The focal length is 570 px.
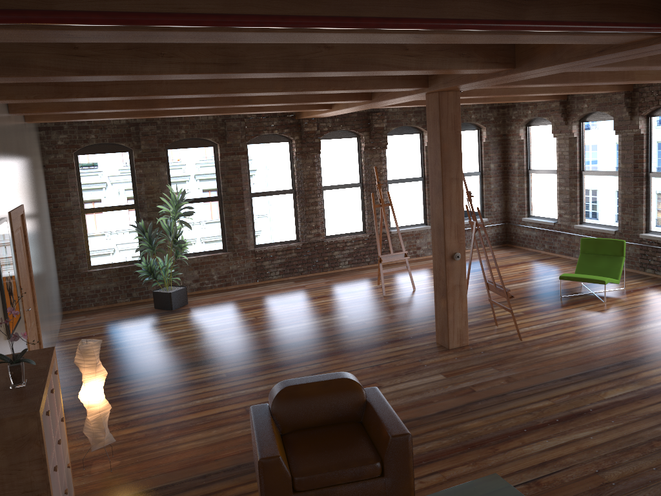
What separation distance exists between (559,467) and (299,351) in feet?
11.8

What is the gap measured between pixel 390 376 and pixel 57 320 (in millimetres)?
5457

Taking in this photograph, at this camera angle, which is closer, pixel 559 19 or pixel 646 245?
pixel 559 19

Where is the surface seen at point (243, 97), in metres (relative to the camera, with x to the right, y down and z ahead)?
(-1.10, -1.56, 7.18)

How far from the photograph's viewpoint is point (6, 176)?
18.4 ft

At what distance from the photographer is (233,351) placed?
738 cm

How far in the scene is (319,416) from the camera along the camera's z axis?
4.39 metres

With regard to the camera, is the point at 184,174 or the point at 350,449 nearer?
the point at 350,449

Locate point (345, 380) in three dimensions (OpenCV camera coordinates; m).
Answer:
(0.12, 1.24, 4.49)

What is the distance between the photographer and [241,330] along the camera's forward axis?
821cm

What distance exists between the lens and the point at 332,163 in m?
11.5

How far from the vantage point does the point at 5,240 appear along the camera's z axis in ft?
16.4

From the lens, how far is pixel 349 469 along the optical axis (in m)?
3.86

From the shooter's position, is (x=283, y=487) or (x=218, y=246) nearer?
(x=283, y=487)

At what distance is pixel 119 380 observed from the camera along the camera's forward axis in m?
6.67

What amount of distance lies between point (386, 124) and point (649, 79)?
5035 mm

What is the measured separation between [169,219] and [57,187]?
188 centimetres

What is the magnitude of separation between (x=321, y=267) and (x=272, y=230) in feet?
4.10

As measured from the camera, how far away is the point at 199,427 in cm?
539

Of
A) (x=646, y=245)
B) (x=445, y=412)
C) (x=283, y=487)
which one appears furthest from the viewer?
(x=646, y=245)

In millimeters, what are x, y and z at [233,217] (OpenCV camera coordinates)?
(-1819, -79, 10705)

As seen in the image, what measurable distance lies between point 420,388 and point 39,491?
3750 millimetres

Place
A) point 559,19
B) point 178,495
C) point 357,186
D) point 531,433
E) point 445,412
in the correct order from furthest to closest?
point 357,186 → point 445,412 → point 531,433 → point 178,495 → point 559,19
